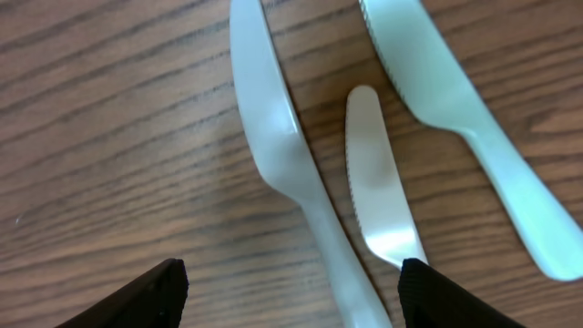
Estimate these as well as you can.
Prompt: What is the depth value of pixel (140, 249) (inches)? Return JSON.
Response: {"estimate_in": 5.4}

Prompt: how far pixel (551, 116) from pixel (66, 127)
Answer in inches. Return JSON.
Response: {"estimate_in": 7.8}

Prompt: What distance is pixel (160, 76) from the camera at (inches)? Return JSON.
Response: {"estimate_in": 4.5}

